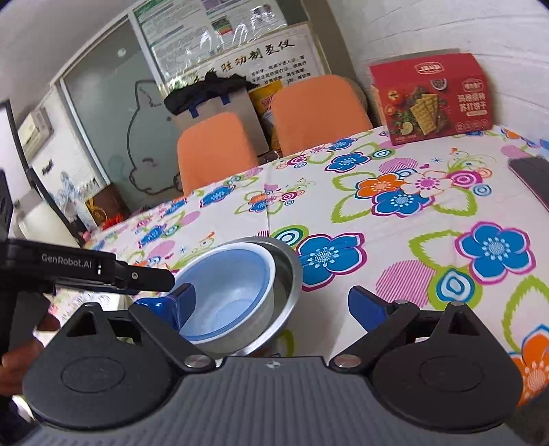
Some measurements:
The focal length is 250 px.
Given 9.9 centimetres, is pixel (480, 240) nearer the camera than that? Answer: no
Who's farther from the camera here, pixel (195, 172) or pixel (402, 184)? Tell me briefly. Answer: Probably pixel (195, 172).
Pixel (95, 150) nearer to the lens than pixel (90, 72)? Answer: no
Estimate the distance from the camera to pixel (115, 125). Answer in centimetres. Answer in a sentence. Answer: I'd estimate 144.0 centimetres.
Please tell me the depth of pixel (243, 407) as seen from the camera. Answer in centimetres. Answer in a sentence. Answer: That's 4.1 centimetres.
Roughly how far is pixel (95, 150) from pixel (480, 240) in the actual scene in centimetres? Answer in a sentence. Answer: They're about 213.3 centimetres apart.
